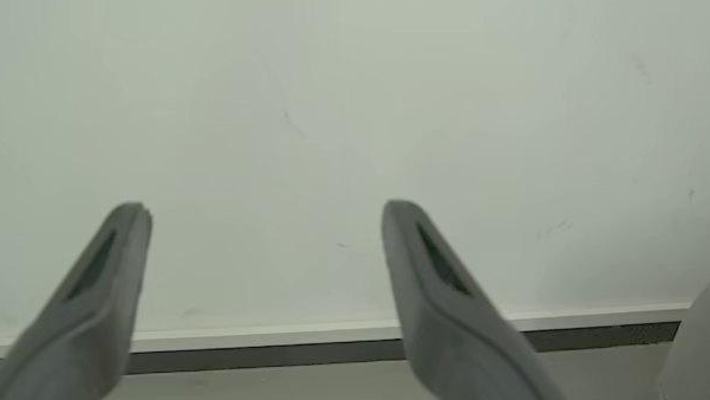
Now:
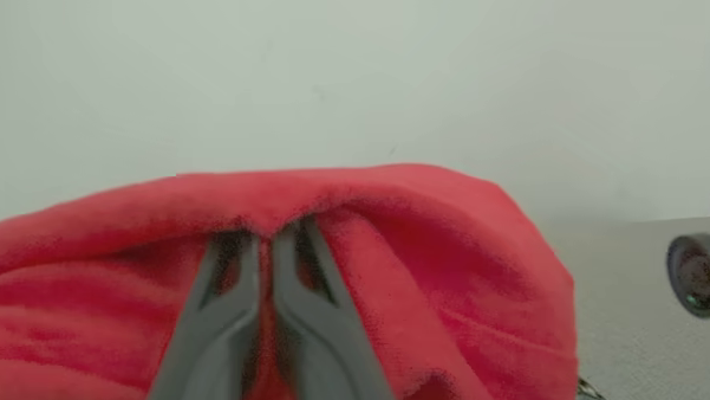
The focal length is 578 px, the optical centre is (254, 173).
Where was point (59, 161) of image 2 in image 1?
[355, 127]
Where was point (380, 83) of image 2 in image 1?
out of view
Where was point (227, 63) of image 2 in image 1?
[527, 6]
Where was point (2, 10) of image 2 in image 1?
out of view
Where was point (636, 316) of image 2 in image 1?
out of view
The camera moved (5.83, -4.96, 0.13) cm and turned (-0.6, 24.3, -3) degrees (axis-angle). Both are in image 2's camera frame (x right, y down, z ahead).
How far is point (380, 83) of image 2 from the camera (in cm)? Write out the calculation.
Match in image 1: out of view, so can't triangulate
Depth by eye ≈ 83.0 cm
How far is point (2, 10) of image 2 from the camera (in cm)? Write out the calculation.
Match in image 1: out of view, so can't triangulate
Depth by eye ≈ 57.8 cm
